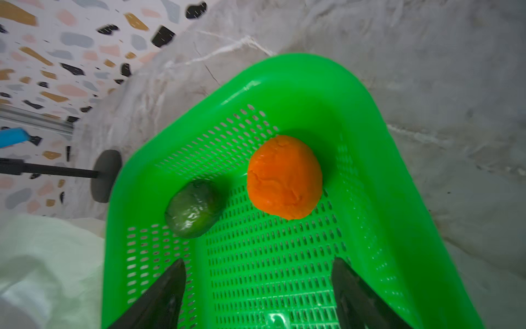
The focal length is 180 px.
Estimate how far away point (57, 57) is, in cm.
41.3
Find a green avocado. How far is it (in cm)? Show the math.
Position in the image: (194, 209)
Endpoints: (178, 191), (211, 227)
Size in the image = sqrt((211 - 178)^2 + (227 - 191)^2) = 49 px
True size: about 5.3 cm
Depth = focal length * true size / size in the image = 180 * 5.3 / 49 = 19.5 cm
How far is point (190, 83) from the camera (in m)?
0.33
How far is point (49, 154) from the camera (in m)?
0.59
